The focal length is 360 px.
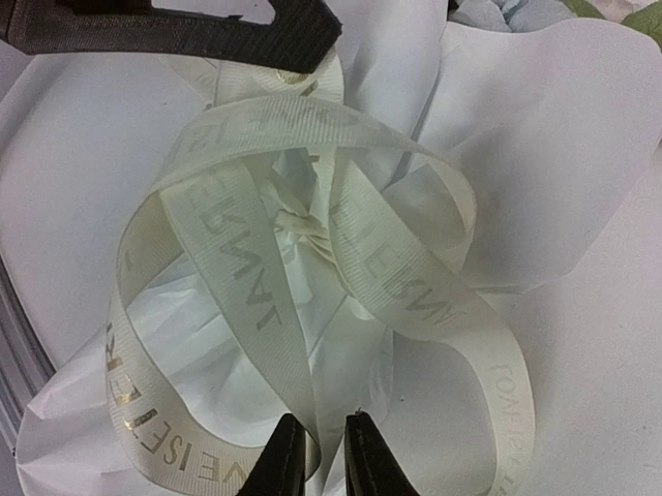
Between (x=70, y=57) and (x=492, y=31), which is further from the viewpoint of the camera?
(x=70, y=57)

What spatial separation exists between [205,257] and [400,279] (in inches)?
2.21

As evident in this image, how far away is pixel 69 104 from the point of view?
0.921 feet

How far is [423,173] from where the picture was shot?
106 mm

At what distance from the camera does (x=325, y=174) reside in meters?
0.10

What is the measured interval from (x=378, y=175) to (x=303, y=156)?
0.02m

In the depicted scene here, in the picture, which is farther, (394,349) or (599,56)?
(394,349)

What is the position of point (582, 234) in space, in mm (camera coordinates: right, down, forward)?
(94, -5, 106)

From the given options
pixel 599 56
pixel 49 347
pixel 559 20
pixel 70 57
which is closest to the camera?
pixel 599 56

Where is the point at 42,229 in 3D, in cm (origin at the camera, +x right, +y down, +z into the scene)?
(-24.3, -1.6, 24.3)

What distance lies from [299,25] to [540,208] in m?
0.10

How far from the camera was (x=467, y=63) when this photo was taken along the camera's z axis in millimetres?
127

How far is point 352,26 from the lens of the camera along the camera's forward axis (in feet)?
0.35

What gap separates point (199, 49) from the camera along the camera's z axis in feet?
0.23

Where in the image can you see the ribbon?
(248, 270)

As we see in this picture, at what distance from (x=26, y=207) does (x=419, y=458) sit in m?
0.38

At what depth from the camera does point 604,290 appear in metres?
0.15

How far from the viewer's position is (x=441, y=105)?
0.420 ft
